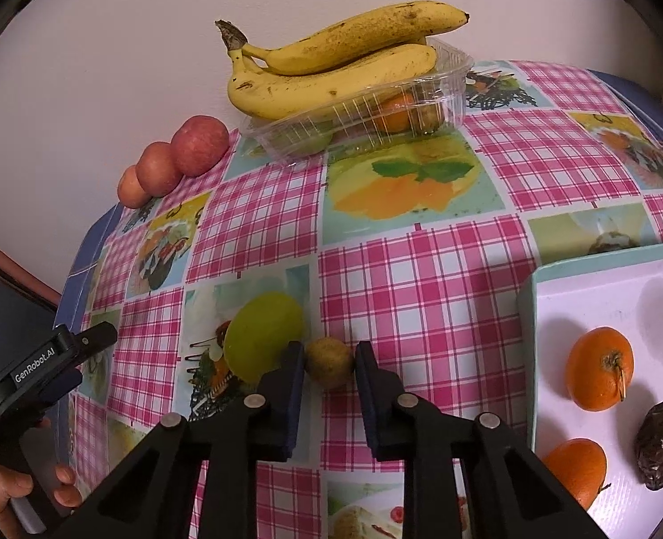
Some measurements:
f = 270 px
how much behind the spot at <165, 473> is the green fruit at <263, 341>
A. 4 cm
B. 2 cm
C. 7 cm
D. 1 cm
C
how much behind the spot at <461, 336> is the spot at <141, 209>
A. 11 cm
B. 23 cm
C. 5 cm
B
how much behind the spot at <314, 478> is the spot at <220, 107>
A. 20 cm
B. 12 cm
A
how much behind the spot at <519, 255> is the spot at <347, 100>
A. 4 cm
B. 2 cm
A
